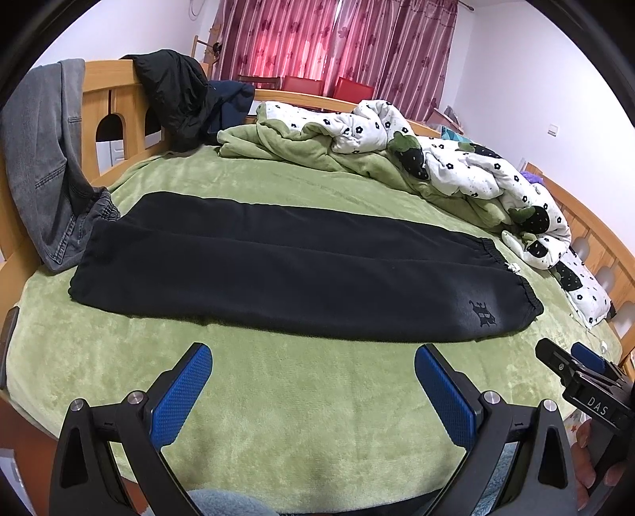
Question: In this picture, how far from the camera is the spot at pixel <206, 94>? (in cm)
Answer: 64.8 cm.

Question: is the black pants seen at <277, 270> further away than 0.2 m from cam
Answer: Yes.

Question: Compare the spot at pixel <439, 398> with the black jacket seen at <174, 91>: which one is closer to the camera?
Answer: The spot at pixel <439, 398>.

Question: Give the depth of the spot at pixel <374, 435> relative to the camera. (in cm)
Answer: 21.2 cm.

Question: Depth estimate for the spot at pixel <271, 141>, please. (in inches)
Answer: 29.6 in.

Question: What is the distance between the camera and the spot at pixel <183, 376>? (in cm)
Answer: 8.1 cm.

